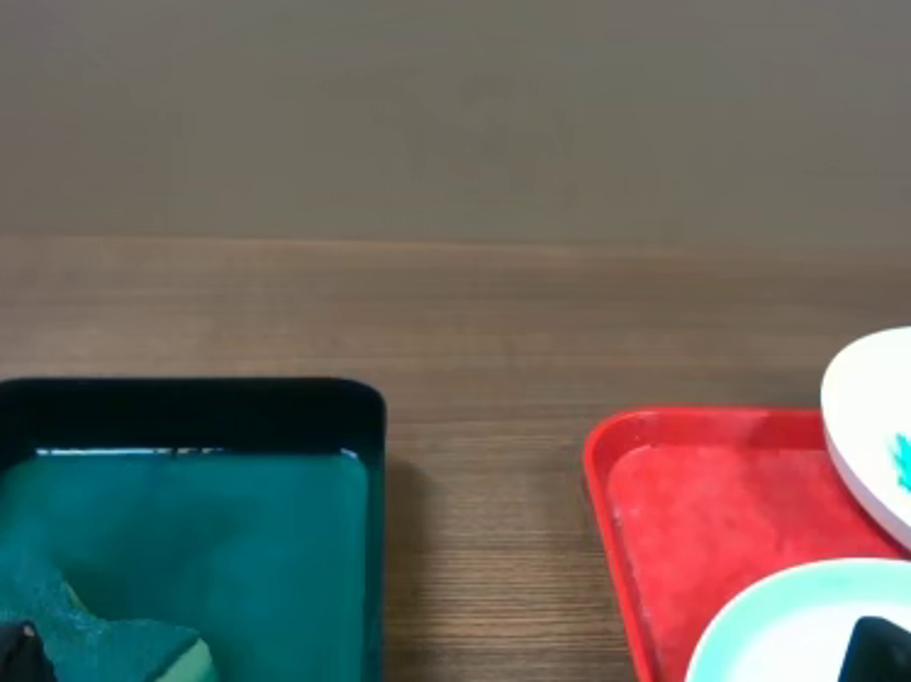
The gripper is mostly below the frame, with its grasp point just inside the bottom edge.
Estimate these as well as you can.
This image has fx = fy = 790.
How far does the hand need to go straight ahead to be even with the sponge @ (132, 663)? Write numbers in words.
one hundred six millimetres
left or right for the sponge @ (132, 663)
left
